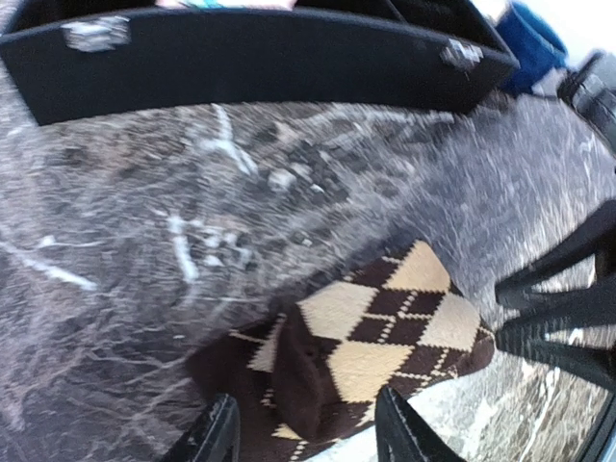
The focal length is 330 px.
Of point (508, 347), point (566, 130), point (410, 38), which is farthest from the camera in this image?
point (566, 130)

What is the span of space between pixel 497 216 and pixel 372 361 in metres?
0.16

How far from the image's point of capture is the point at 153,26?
5.23 inches

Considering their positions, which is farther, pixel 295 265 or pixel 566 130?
pixel 566 130

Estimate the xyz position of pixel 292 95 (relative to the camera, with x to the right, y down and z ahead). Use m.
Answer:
(-0.005, -0.093, 0.212)

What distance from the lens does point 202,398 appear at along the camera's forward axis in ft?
0.47

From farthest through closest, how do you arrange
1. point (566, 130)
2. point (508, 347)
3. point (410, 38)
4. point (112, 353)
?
point (566, 130) > point (410, 38) > point (112, 353) > point (508, 347)

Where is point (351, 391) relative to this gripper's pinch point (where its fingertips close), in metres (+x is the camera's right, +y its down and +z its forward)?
(0.023, 0.025, 0.055)

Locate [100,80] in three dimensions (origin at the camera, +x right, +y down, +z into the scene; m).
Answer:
(-0.116, -0.088, 0.154)

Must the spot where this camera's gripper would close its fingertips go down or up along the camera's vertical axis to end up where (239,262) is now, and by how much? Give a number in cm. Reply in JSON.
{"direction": "up", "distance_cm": 3.6}

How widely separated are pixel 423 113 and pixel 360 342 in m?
0.19

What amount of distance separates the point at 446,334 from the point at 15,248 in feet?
0.81

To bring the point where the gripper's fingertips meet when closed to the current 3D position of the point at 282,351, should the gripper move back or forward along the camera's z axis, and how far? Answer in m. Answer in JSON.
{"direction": "forward", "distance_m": 0.057}

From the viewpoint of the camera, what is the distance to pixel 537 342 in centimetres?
10.8

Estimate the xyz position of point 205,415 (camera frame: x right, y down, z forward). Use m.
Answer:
(-0.024, 0.046, 0.073)

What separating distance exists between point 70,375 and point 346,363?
0.14 m

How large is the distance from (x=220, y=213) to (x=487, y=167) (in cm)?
22.0

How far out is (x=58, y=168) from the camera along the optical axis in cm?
16.3

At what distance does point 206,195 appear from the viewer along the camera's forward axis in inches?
7.11

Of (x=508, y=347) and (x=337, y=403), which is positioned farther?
(x=337, y=403)

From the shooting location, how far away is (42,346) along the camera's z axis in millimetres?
130

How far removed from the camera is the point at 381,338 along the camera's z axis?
0.16m

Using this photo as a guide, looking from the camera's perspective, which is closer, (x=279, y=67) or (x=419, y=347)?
(x=419, y=347)

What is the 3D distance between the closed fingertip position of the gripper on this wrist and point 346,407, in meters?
0.06

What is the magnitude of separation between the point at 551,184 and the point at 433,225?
185mm

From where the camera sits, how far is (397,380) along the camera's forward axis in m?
0.15

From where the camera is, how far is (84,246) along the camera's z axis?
0.503 feet
